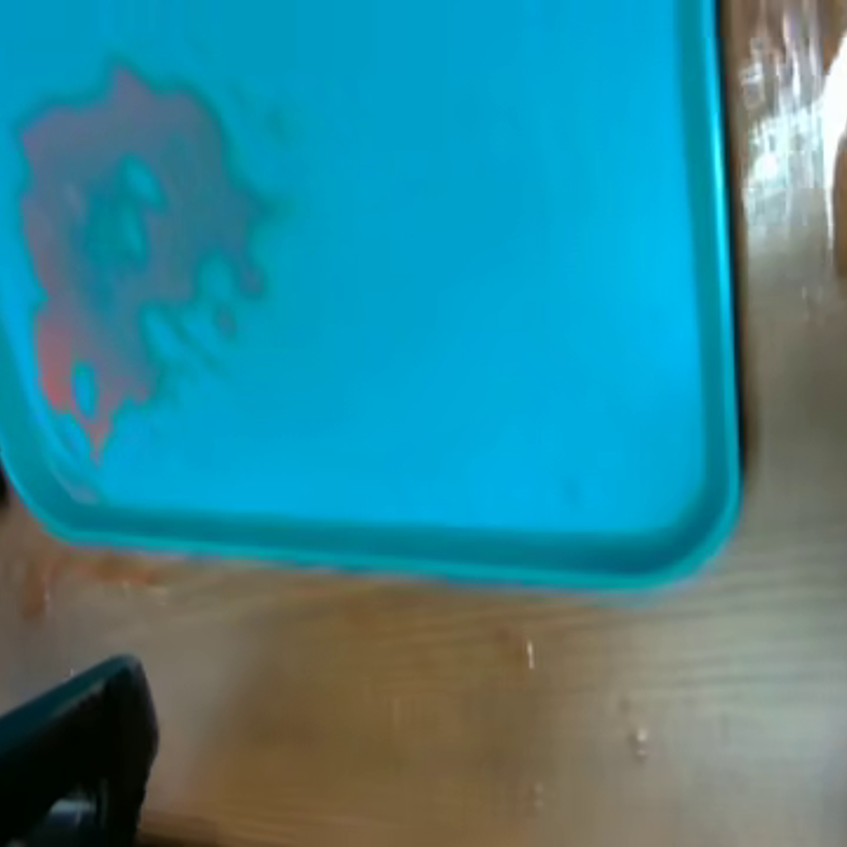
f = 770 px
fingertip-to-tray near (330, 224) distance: 0.26 metres.
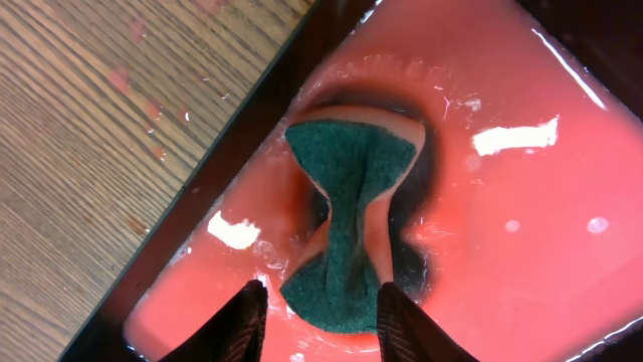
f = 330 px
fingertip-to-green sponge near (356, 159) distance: 0.05 metres.
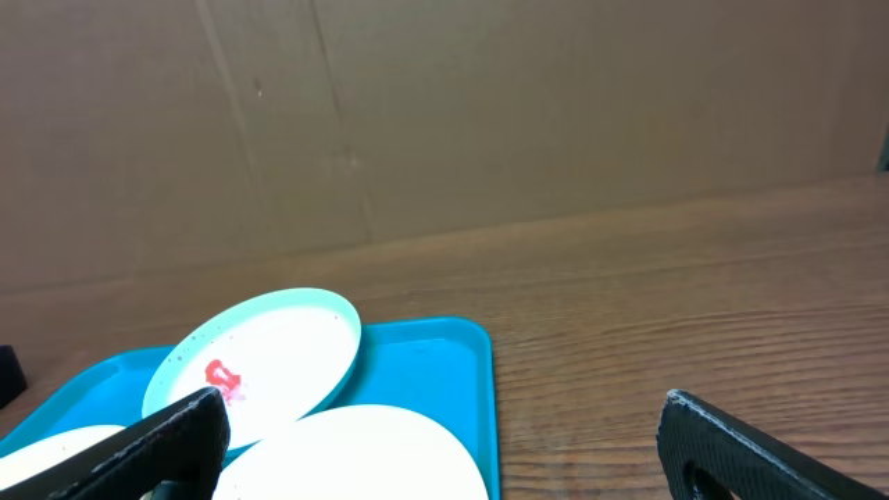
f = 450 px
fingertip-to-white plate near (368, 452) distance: 0.24 metres.
